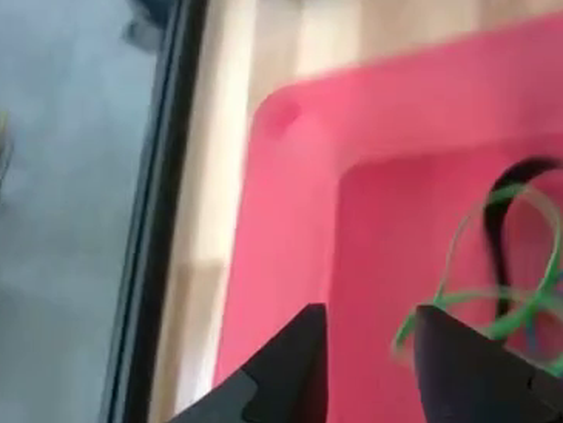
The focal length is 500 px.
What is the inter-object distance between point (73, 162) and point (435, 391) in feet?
7.368

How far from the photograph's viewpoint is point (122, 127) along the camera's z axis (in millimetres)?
2024

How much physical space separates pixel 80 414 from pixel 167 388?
5.017 ft

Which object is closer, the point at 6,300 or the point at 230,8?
the point at 230,8

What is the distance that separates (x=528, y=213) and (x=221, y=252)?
0.594 ft

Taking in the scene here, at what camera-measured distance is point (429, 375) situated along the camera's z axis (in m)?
0.089

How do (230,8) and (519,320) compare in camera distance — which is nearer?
(519,320)

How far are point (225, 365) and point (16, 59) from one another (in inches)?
119.82

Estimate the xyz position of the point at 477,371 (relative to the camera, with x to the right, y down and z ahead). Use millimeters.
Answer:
(29, 24, 71)

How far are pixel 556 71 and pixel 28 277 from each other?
7.146 feet

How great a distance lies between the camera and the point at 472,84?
8.28 inches

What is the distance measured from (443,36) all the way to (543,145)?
0.303 ft

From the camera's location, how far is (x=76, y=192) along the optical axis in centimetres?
205.7

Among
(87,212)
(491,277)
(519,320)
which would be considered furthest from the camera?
(87,212)

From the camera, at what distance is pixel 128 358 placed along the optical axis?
1.010ft

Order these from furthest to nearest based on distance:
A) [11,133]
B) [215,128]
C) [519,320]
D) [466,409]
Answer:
[11,133]
[215,128]
[519,320]
[466,409]

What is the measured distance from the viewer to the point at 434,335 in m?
0.088

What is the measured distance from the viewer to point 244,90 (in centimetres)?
35.7

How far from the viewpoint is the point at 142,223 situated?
344mm

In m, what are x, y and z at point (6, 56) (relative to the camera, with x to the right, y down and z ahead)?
(-1.464, -0.827, 2.853)

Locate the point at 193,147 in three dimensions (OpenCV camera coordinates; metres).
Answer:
(-0.062, -0.045, 0.366)

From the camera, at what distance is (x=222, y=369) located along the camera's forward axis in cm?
20.2

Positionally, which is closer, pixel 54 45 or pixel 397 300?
pixel 397 300
